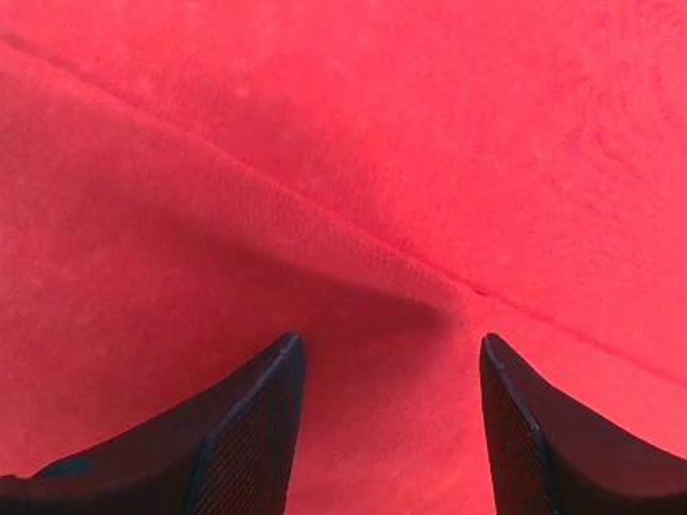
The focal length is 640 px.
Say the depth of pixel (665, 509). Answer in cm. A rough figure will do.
It's roughly 4 cm from the lens.

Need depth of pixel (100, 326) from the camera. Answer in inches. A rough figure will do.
It's about 6 in away.

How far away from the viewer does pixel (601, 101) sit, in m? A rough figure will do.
0.16 m.

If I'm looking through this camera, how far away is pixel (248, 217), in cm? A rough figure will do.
14 cm or so.

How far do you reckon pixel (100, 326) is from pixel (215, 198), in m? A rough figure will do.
Roughly 0.04 m.

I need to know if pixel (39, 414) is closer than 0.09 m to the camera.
No

